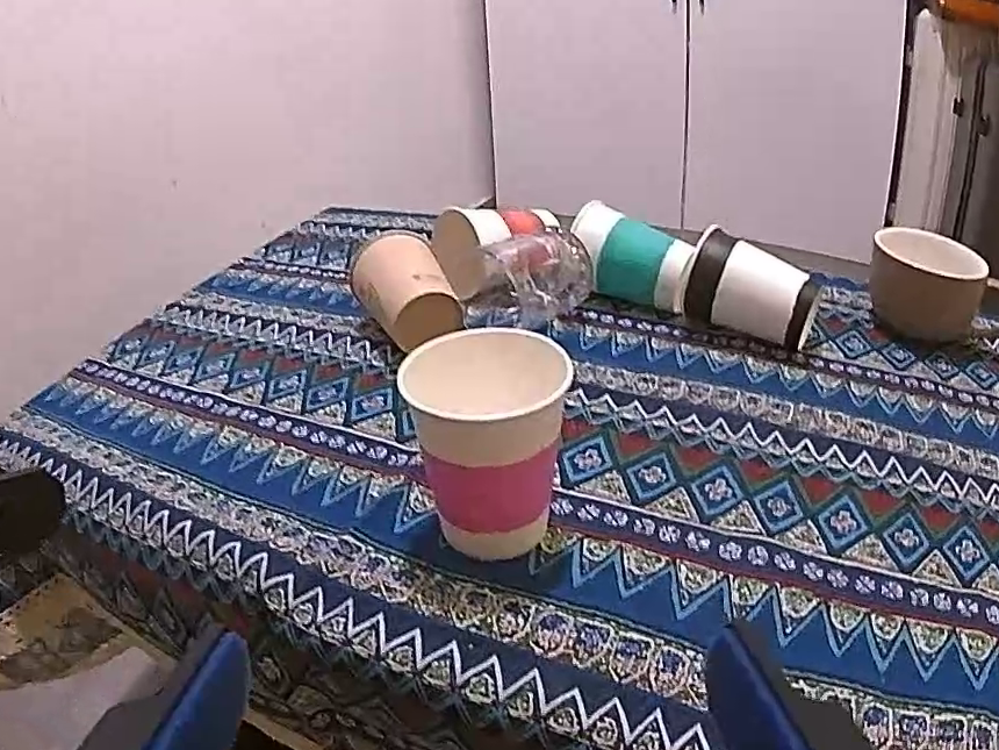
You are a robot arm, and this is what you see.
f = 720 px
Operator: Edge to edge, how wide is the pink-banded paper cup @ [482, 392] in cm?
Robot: 6.3
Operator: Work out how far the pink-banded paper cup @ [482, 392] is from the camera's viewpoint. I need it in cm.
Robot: 31.9
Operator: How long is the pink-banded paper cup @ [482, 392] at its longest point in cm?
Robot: 10.7
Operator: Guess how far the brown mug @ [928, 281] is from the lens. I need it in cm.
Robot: 43.6
